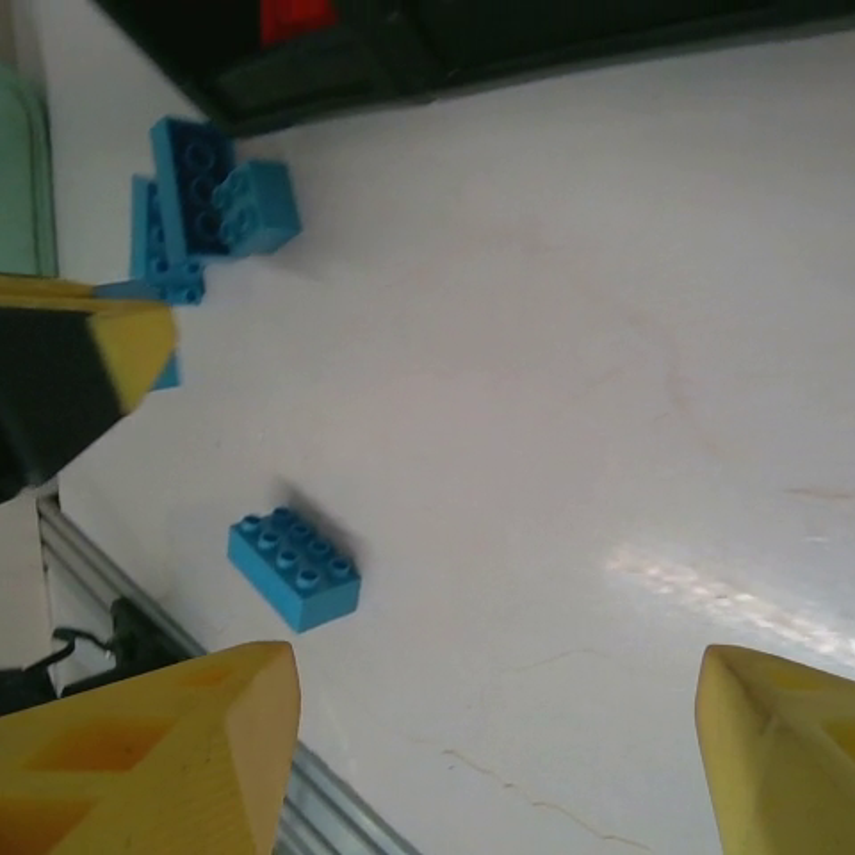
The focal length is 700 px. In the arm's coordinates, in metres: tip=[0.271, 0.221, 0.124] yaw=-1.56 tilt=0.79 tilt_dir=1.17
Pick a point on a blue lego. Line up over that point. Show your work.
Blue lego: pixel (310, 583)
Where the gripper would land: (801, 505)
Offset right in the image ≈ -0.190 m
Offset up in the image ≈ -0.069 m
Image right, in the arm's axes = (cos(yaw), sin(yaw)) = (cos(-1.56), sin(-1.56)) = (0.011, -1.000)
Image up, in the arm's axes = (-sin(yaw), cos(yaw)) = (1.000, 0.011)
Move = offset right · image right + offset up · image up = -0.190 · (0.011, -1.000) + (-0.069) · (1.000, 0.011) = (-0.071, 0.189) m
Target = tip + move = (0.271, 0.221) + (-0.071, 0.189) = (0.200, 0.410) m
Distance to move = √((-0.071)² + 0.189²) = 0.202 m
Lined up already (within 0.02 m)? 0.202 ≥ 0.02, so no
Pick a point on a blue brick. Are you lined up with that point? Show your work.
Blue brick: pixel (193, 152)
Where the gripper would land: (801, 505)
Offset right in the image ≈ -0.280 m
Offset up in the image ≈ 0.118 m
Image right, in the arm's axes = (cos(yaw), sin(yaw)) = (cos(-1.56), sin(-1.56)) = (0.011, -1.000)
Image up, in the arm's axes = (-sin(yaw), cos(yaw)) = (1.000, 0.011)
Move = offset right · image right + offset up · image up = -0.280 · (0.011, -1.000) + 0.118 · (1.000, 0.011) = (0.115, 0.281) m
Target = tip + move = (0.271, 0.221) + (0.115, 0.281) = (0.386, 0.502) m
Distance to move = √(0.115² + 0.281²) = 0.304 m
Lined up (within 0.02 m)? 0.304 ≥ 0.02, so no
